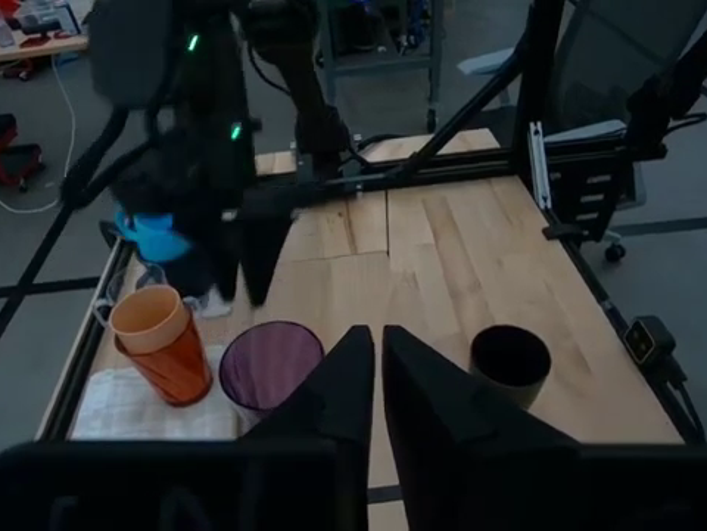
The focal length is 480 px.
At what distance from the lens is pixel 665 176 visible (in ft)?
7.603

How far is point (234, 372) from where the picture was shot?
39.2cm

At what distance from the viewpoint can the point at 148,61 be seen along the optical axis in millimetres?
266

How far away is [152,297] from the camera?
535 mm

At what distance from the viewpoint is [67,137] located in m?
3.051

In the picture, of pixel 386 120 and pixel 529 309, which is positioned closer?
pixel 529 309

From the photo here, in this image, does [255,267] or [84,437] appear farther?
[84,437]

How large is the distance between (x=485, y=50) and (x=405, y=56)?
3.565 feet

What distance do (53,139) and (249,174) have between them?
11.033 ft

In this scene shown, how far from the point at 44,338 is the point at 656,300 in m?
2.331

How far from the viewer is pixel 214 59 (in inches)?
12.51

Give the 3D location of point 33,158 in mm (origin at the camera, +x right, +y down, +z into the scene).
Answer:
(-1904, -633, 2763)

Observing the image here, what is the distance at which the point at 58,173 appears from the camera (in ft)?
8.999

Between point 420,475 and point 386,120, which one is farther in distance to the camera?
point 386,120

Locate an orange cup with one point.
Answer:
(161,342)

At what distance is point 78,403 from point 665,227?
2.246 m

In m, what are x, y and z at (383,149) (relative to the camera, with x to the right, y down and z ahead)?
(0.063, -0.245, 1.018)

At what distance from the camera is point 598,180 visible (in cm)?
94.3
